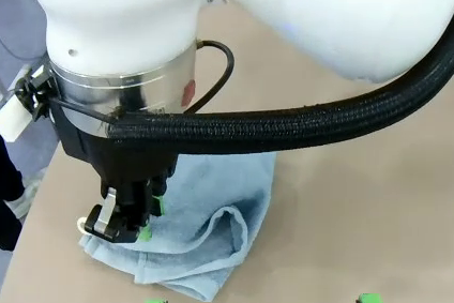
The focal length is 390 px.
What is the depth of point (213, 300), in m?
0.39
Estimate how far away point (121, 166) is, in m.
0.25
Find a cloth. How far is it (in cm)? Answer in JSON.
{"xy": [216, 199], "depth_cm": 42.0}
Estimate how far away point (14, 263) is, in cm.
40.8
